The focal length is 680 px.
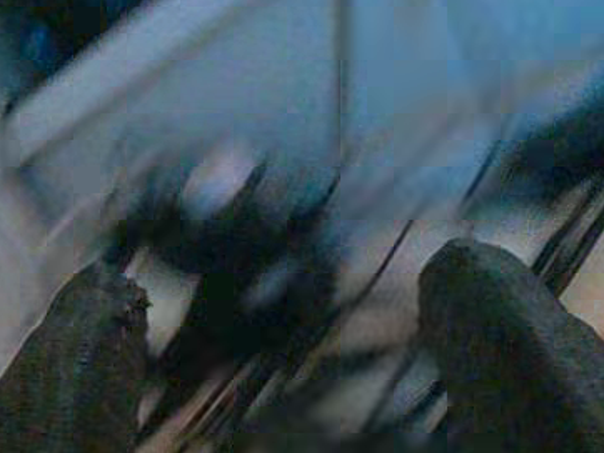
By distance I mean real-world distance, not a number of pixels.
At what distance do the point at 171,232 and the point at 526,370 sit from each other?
0.36m

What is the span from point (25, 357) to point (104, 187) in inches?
18.45

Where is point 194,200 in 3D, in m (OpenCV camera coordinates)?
(-0.071, -0.016, 0.438)

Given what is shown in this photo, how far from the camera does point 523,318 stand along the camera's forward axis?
8.0cm

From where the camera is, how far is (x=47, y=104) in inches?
19.65

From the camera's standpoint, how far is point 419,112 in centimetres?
46.1

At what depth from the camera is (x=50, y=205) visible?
53.1 cm

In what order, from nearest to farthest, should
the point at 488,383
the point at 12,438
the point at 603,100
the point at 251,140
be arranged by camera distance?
1. the point at 12,438
2. the point at 488,383
3. the point at 603,100
4. the point at 251,140

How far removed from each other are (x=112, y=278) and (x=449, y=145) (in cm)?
40.2

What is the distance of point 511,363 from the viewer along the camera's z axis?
0.261ft

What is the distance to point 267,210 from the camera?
42.5 centimetres

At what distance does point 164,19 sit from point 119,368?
40.8 centimetres

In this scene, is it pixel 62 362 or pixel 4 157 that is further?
pixel 4 157

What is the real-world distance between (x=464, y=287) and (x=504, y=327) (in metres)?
0.01

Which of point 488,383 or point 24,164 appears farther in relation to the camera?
point 24,164

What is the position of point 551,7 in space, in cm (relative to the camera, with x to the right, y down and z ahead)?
(14.6, -12.9, 41.8)

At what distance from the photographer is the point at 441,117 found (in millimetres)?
462

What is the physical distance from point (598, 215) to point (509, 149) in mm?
90

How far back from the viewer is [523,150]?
17.87 inches

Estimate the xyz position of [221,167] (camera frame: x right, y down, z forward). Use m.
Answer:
(-0.055, -0.039, 0.454)

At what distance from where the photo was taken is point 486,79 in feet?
1.46

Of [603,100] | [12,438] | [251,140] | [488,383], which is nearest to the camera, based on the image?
[12,438]

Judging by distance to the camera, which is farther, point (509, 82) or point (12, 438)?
point (509, 82)
